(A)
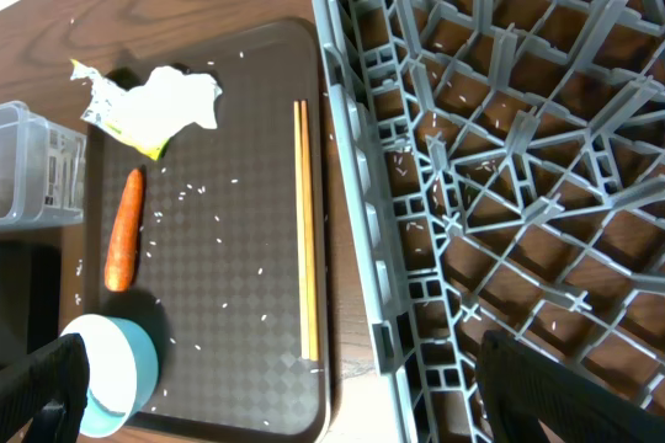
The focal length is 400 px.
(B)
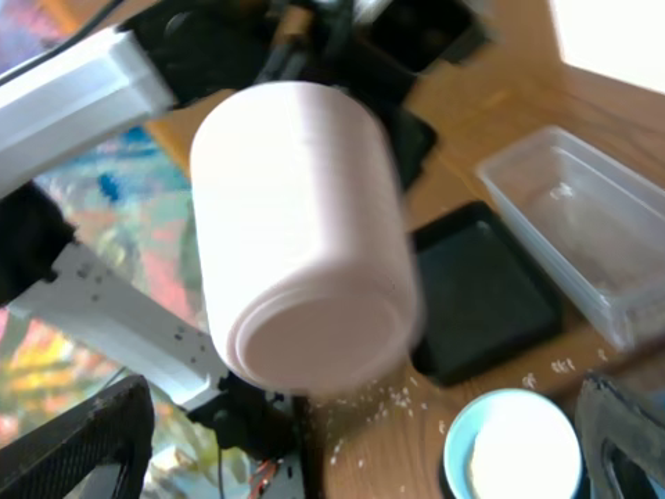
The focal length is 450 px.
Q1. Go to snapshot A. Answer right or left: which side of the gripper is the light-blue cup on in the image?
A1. left

